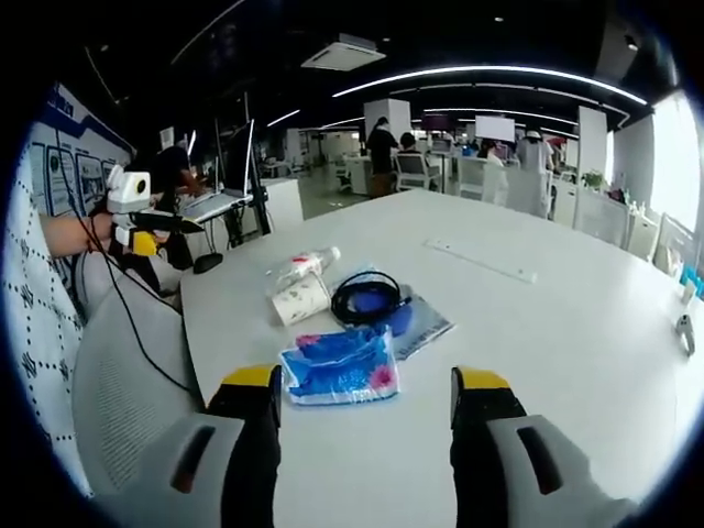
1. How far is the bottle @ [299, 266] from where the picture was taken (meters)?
The depth is 0.430 m.
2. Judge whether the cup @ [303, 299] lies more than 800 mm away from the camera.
No.
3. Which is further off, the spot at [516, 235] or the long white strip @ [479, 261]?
That's the spot at [516, 235].
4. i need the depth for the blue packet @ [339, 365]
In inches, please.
Its depth is about 10.0 in.
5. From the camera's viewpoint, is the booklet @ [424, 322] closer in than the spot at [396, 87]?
Yes.
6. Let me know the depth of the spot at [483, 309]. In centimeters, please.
Estimated at 35.5 cm.
